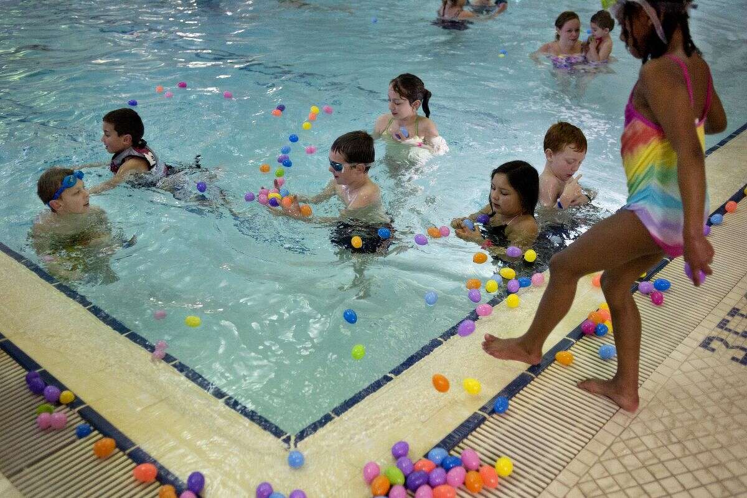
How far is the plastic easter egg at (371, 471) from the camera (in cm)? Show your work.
Edges: (369, 461), (369, 483)
Real span ≈ 7.9 cm
Span in the image = 483 - 461 = 22 px
Focal length ≈ 630 px
Distance from the camera = focal length × real span / span in the image = 630 × 7.9 / 22 = 226.2 cm
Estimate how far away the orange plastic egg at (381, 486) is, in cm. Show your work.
Edges: (380, 474), (380, 496)
Real span ≈ 7.7 cm
Span in the image = 496 - 474 = 22 px
Distance from the camera = focal length × real span / span in the image = 630 × 7.7 / 22 = 220.5 cm
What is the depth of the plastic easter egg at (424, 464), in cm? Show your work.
Edges: (414, 463), (435, 467)
Real span ≈ 7.8 cm
Span in the image = √((435 - 414)² + (467 - 463)²) = 21 px
Distance from the camera = focal length × real span / span in the image = 630 × 7.8 / 21 = 234.0 cm
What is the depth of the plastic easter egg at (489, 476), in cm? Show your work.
Edges: (488, 465), (488, 488)
Real span ≈ 8.3 cm
Span in the image = 488 - 465 = 23 px
Distance from the camera = focal length × real span / span in the image = 630 × 8.3 / 23 = 227.3 cm
